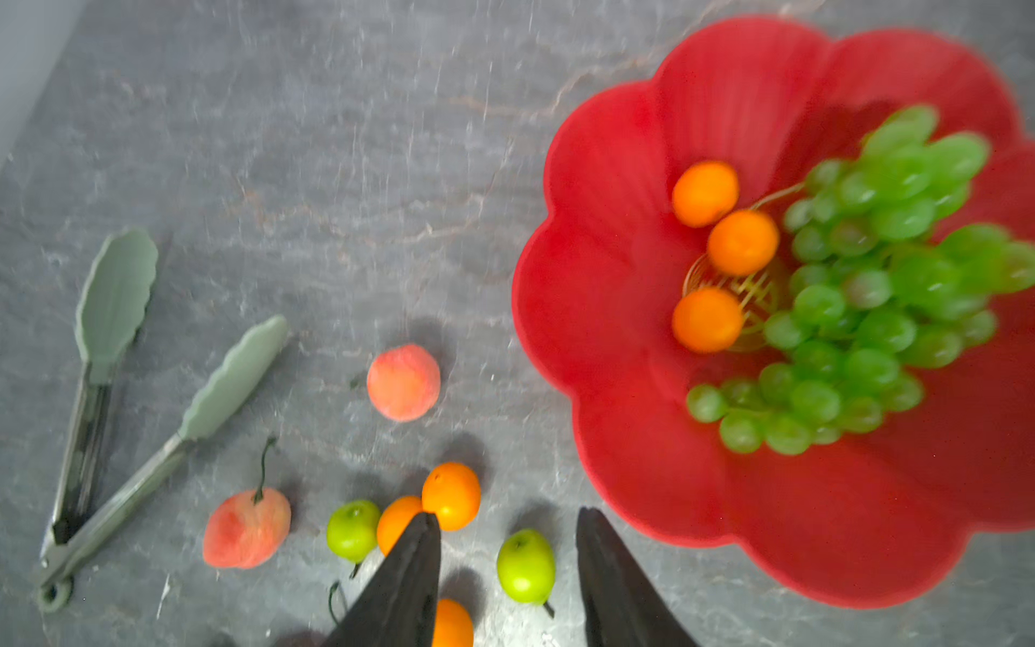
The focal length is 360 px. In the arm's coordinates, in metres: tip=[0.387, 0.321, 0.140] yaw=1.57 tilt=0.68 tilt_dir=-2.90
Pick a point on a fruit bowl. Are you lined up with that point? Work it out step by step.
Fruit bowl: pixel (611, 291)
Spot straight below the gripper: (543, 454)
Gap right in the picture ≈ 0.044 m
Gap up in the picture ≈ 0.090 m
Picture right, in the arm's axes = (cos(yaw), sin(yaw)) = (cos(1.57), sin(1.57)) = (0.001, 1.000)
Picture up, in the arm's axes = (-sin(yaw), cos(yaw)) = (-1.000, 0.001)
Move = gap right * picture right + gap up * picture up = 0.044 * (0.001, 1.000) + 0.090 * (-1.000, 0.001) = (-0.090, 0.044) m
Target = tip + move = (0.387, 0.321) + (-0.090, 0.044) = (0.297, 0.365) m
Distance to move = sqrt((-0.090)^2 + 0.044^2) = 0.100 m
Lined up (within 0.02 m)? 0.100 >= 0.02, so no
